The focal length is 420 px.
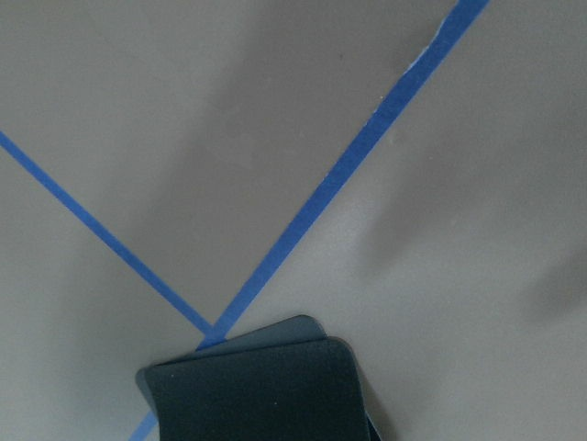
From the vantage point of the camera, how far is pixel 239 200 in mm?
241

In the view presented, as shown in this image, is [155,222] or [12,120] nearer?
[155,222]

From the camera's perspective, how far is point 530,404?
0.686 ft

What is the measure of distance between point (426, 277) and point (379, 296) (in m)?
0.027

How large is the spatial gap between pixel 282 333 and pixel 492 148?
0.154 m

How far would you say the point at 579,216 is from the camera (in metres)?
0.179

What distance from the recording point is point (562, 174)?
17.7 centimetres

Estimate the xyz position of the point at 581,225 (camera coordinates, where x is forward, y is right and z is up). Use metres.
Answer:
(0.180, 0.123, -0.003)

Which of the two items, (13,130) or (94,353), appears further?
(94,353)

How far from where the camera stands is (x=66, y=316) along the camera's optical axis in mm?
330

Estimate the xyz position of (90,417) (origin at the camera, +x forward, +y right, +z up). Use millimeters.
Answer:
(356, -172, -168)

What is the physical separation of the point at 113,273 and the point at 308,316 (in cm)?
14.6

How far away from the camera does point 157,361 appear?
0.304 m

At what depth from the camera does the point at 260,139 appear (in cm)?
22.5

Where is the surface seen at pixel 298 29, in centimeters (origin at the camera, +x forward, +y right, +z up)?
(20.2, 0.2, 9.0)

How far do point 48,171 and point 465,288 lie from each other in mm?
276

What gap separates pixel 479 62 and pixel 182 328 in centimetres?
23.4

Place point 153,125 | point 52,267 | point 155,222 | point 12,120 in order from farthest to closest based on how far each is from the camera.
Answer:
1. point 52,267
2. point 12,120
3. point 155,222
4. point 153,125

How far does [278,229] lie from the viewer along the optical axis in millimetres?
236

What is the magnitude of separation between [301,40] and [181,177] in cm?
10.5

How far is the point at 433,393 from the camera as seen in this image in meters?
0.228

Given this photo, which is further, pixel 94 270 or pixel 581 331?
pixel 94 270

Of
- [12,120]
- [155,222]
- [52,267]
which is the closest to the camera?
[155,222]
